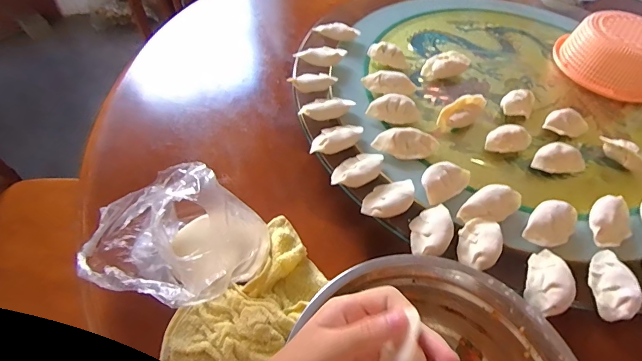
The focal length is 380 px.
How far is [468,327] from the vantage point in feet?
1.215

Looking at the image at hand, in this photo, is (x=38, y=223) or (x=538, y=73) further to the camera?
(x=38, y=223)

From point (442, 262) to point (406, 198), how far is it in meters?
0.079

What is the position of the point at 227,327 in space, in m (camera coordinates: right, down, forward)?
(-0.089, 0.139, 0.359)

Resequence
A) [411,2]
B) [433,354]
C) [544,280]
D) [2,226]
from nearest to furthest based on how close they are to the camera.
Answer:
[433,354]
[544,280]
[411,2]
[2,226]

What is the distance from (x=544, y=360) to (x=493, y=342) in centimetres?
4.4

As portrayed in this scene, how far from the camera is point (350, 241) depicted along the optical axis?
1.482 ft

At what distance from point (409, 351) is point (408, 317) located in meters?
0.019

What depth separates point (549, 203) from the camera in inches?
16.38

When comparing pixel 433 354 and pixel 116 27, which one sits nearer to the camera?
pixel 433 354

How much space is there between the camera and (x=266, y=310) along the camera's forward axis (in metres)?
0.362

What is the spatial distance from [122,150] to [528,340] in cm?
50.7

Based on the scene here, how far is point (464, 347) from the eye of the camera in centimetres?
37.2

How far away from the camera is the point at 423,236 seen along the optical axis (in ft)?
1.286

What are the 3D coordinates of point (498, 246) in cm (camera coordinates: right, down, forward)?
(17.6, 6.5, 37.6)

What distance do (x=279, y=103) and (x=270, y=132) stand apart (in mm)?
56

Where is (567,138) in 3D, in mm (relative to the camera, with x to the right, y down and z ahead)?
(332, -57, 510)

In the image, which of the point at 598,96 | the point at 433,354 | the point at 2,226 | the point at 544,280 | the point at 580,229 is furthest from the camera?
the point at 2,226

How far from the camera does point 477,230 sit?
1.303ft

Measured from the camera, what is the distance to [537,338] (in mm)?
332

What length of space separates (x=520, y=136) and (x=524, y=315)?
236 mm

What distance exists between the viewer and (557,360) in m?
0.319

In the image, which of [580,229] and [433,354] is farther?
[580,229]
